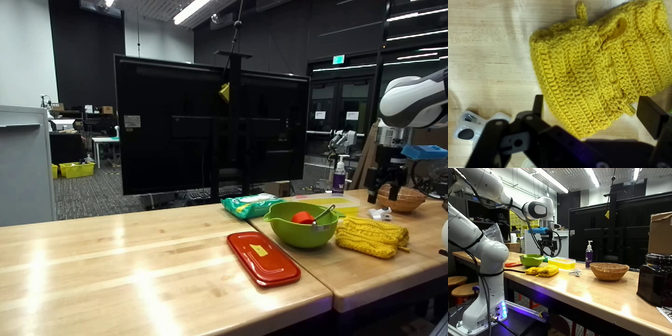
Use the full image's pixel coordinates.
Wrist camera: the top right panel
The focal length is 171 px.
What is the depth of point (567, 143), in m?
0.085
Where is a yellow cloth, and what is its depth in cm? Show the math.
Position in the image: (592, 69)
Edge pixels: (540, 88), (670, 30)
Apparent size = sqrt((670 - 540)^2 + (88 - 30)^2) = 142 px
True size ≈ 19.3 cm
Depth = focal length * true size / apparent size = 171 * 19.3 / 142 = 23.2 cm
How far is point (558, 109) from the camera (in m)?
0.251
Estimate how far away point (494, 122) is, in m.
0.107
